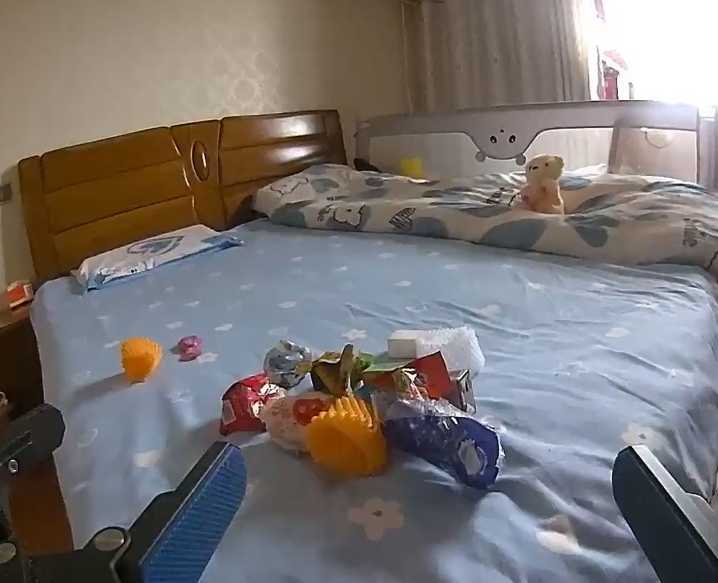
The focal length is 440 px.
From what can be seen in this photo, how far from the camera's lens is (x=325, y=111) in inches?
94.25

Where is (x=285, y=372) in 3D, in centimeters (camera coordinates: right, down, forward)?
(-9.9, 10.5, 57.2)

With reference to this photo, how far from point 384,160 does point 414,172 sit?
23.4 cm

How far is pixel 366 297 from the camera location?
0.907 metres

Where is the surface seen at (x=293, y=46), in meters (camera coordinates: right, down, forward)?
(-0.411, -1.379, 2.218)

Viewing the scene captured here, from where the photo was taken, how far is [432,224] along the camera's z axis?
1366 millimetres

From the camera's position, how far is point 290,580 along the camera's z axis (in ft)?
0.832

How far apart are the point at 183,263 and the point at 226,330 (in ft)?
2.570

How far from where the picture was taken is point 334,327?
786 millimetres

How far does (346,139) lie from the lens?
99.17 inches

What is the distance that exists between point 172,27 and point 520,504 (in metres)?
2.330

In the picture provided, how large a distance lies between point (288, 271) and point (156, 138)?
1147 millimetres

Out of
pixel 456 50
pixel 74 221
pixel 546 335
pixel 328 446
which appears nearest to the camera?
pixel 328 446

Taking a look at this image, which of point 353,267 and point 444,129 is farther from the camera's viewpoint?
point 444,129

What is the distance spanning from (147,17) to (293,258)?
153.0 cm

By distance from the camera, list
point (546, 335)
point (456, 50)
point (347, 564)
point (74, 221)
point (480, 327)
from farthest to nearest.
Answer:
point (456, 50)
point (74, 221)
point (480, 327)
point (546, 335)
point (347, 564)

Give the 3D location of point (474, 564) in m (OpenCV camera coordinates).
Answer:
(0.070, 0.179, 0.244)

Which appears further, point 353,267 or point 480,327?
point 353,267

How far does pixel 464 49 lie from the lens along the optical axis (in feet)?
8.072

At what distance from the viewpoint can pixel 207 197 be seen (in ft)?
6.503

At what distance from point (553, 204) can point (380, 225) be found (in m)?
0.584

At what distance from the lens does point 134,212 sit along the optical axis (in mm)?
1750

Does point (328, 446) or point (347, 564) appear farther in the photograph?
point (328, 446)
